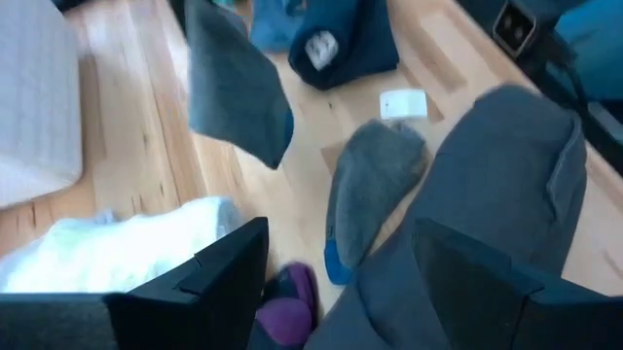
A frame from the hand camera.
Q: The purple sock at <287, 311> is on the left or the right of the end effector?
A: To reach the purple sock at <287, 311>, the hand has to go left.
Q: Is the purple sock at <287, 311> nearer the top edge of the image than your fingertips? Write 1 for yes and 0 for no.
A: 0.
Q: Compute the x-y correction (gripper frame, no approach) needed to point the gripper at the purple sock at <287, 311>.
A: The sideways and vertical offset from the gripper's axis to the purple sock at <287, 311> is 1.3 in to the left and 5.1 in down.
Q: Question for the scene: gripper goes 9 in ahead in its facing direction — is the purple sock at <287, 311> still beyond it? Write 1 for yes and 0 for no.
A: 0
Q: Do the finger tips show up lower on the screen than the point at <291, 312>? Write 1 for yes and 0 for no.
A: 0.
